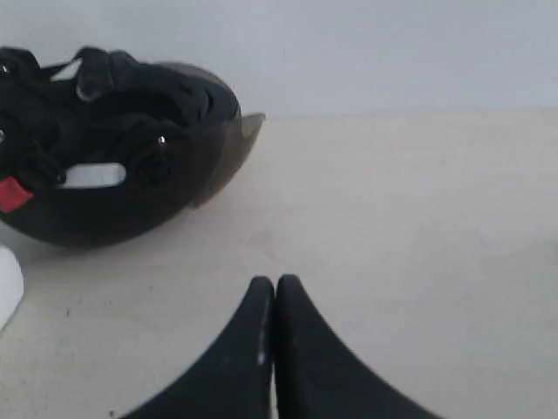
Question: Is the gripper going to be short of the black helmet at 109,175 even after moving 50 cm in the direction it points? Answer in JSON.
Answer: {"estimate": false}

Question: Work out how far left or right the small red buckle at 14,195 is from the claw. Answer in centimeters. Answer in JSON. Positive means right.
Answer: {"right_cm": -20.0}

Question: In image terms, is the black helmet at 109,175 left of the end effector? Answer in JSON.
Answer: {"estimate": true}

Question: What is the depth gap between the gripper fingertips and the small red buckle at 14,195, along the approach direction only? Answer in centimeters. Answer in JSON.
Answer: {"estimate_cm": 21.2}

